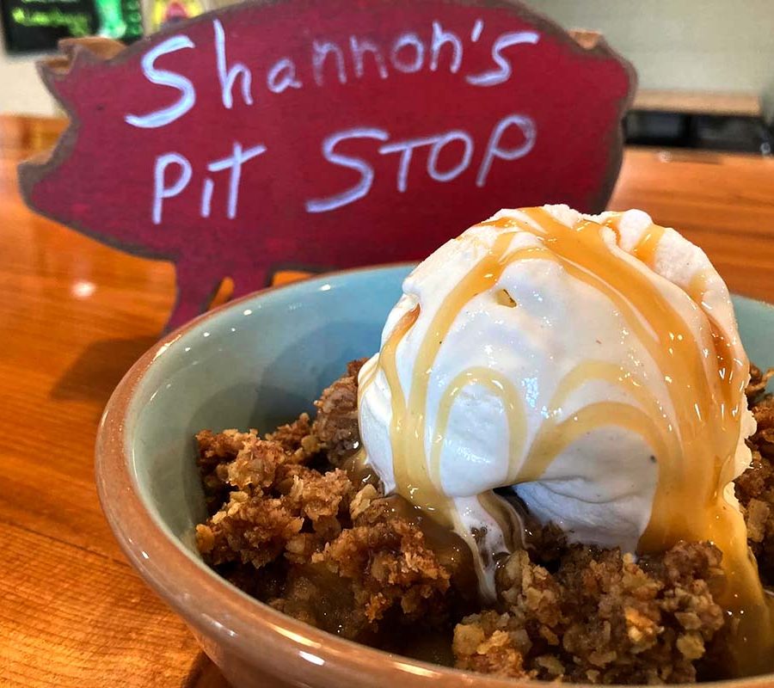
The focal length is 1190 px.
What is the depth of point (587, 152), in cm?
29.4
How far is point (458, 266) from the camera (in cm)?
20.8
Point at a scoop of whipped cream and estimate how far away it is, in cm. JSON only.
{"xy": [558, 381], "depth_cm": 19.6}
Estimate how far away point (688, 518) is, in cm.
19.9
